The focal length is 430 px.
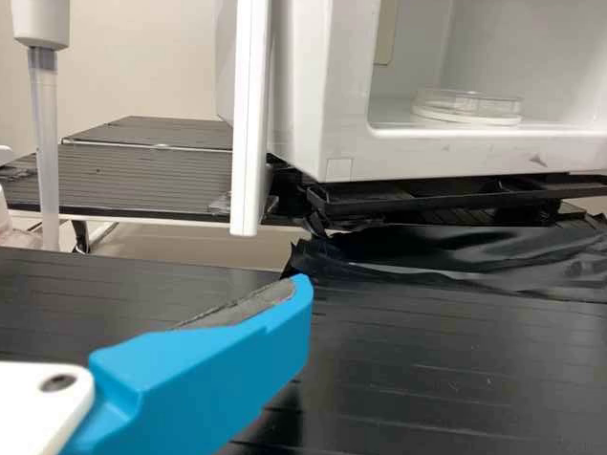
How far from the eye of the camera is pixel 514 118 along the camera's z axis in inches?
14.09

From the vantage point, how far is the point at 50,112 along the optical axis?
29.1 cm

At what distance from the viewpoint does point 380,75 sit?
1.758 feet

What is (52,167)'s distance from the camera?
300 millimetres

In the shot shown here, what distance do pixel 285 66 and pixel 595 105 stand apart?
29.1cm

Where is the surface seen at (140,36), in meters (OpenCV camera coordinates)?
(-0.321, -0.377, 0.856)

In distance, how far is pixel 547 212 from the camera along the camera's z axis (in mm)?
367

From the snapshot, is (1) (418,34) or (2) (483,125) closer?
(2) (483,125)

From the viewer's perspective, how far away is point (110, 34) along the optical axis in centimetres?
85.4

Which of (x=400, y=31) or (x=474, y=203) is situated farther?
(x=400, y=31)

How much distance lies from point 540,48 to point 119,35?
76.2 centimetres

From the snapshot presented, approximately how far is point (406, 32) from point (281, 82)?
0.314 meters

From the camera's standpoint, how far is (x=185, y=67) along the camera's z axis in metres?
0.876

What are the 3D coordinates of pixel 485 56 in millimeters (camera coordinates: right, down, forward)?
(204, -192, 488)

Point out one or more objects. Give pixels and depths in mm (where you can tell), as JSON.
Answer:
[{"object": "open white cabinet", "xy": [328, 94]}, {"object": "petri dish", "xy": [468, 106], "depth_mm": 355}]

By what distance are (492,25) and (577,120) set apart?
6.17 inches

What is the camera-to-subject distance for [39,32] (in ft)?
0.866
